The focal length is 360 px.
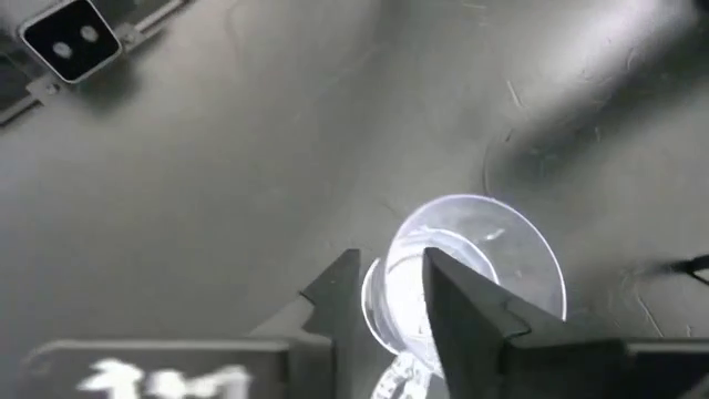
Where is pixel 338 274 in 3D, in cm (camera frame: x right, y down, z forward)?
(-0.5, 1.7, 8.5)

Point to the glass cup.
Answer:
(476,261)

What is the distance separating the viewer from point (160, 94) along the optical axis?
261mm

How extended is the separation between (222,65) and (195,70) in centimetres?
2.0

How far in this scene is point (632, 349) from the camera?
0.114 ft

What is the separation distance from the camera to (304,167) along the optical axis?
0.253 m

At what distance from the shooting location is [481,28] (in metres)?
0.306

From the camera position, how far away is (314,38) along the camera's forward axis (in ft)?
0.966

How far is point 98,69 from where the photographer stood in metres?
0.248

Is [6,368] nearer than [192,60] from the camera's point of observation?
Yes

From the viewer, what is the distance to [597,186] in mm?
266

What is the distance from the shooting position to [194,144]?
0.250 meters

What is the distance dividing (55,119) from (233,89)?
0.395 feet

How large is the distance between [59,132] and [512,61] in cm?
34.5

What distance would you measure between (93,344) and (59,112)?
0.289 metres

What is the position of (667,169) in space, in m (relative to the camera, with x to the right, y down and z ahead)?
(0.242, -0.024, 0.278)

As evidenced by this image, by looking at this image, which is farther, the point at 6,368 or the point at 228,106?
the point at 228,106
